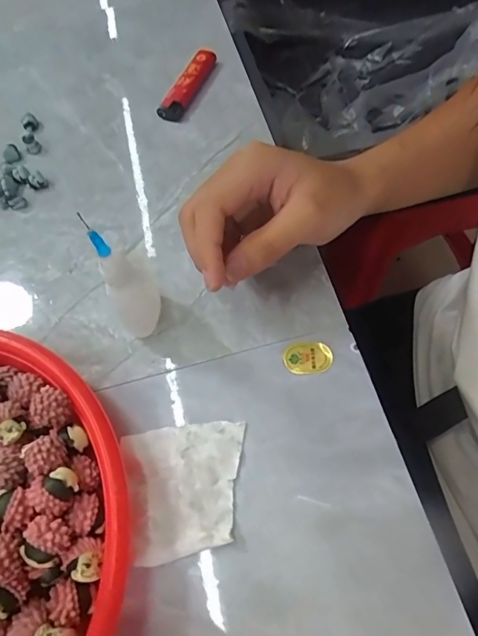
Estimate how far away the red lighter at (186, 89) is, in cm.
36.5
